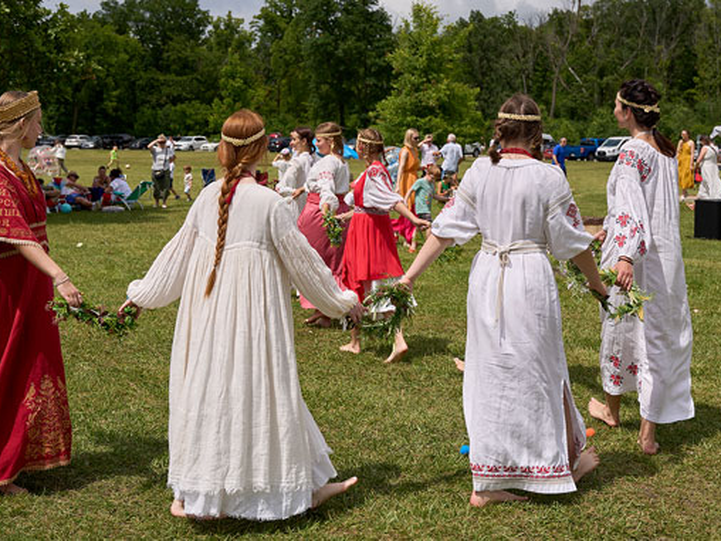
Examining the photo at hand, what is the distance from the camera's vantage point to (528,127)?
467 centimetres

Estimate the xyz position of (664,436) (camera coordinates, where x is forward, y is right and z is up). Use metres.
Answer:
(5.87, 1.98, -1.08)

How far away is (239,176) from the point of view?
4.32 metres

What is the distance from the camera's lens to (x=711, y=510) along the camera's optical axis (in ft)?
15.5

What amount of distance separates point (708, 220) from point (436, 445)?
1227 centimetres

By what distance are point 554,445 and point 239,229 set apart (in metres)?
1.94

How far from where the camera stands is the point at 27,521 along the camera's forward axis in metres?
4.48

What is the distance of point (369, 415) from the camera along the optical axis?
625 cm

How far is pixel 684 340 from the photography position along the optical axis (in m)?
5.56

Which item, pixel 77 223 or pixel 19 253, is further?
pixel 77 223

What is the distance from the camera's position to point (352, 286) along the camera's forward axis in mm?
8212

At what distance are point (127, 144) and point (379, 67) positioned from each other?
22806mm

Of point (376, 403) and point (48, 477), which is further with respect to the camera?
point (376, 403)

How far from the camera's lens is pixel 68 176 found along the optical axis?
23.4 meters

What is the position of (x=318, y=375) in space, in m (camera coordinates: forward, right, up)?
(7.30, -0.34, -0.86)

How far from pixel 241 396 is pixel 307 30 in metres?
71.9

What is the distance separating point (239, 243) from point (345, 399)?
2.67m

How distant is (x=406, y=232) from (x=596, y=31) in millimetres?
71782

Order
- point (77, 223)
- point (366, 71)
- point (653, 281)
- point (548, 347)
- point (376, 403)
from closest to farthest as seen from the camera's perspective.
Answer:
point (548, 347) < point (653, 281) < point (376, 403) < point (77, 223) < point (366, 71)

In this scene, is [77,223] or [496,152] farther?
[77,223]

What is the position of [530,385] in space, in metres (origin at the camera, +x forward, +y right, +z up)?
(4.55, 0.86, -0.58)

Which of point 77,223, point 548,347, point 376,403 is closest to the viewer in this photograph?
point 548,347

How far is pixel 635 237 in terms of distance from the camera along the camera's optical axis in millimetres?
5216
